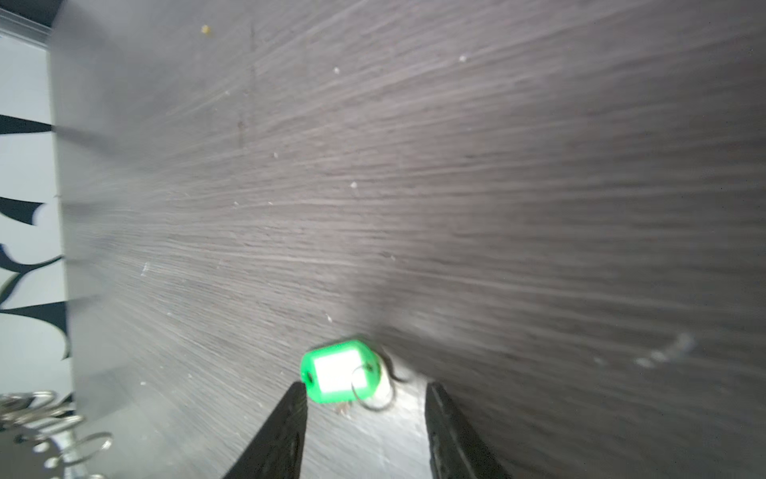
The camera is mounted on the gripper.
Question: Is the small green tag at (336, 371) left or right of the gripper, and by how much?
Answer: Roughly 1.1 centimetres to the left for the small green tag at (336, 371).

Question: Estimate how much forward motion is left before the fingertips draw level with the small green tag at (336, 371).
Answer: It's 1.8 centimetres.

